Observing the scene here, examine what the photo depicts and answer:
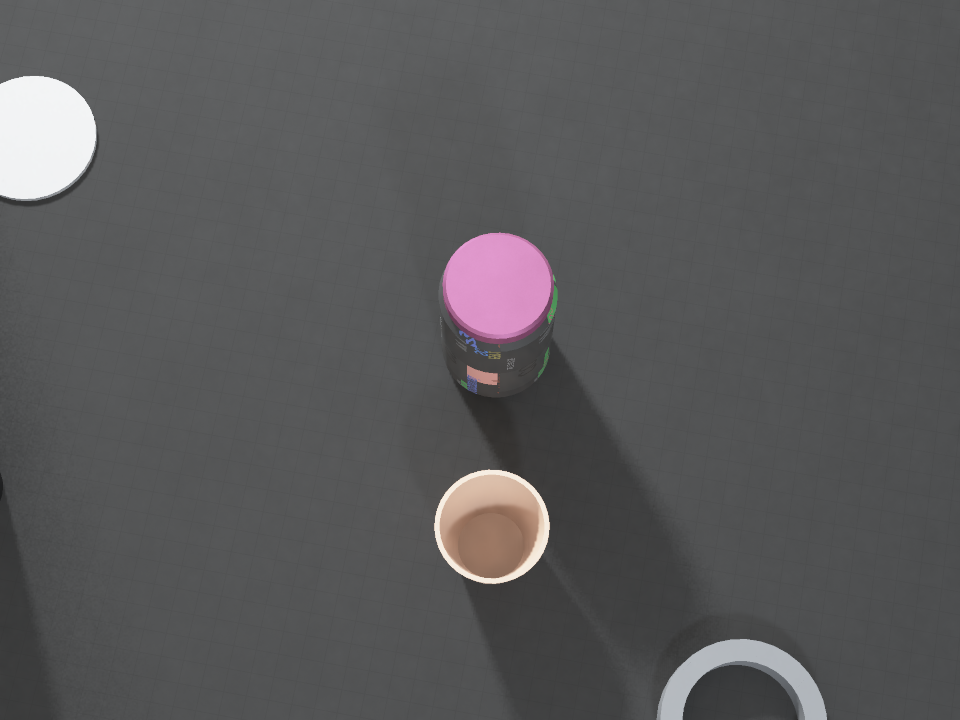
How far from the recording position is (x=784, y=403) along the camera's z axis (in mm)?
1143

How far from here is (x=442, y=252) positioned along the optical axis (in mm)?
1172

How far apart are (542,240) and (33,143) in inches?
14.07

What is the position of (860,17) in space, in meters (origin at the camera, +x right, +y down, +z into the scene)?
(0.269, -0.242, 1.220)

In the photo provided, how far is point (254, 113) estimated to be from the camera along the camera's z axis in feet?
3.934

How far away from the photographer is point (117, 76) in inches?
47.50

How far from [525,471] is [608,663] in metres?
0.135

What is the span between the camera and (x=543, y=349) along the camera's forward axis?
1081 mm

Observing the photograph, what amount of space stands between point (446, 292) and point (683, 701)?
0.294m

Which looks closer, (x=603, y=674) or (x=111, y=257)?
(x=603, y=674)

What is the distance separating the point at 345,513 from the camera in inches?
44.21

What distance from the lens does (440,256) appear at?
1.171 m

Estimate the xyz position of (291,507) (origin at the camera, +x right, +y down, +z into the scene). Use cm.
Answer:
(-12.3, 9.6, 112.4)

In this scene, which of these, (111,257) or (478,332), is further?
(111,257)

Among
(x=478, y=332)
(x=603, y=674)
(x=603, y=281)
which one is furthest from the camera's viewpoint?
(x=603, y=281)

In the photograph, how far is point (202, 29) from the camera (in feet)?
3.991

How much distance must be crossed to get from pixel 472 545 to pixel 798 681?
0.222m
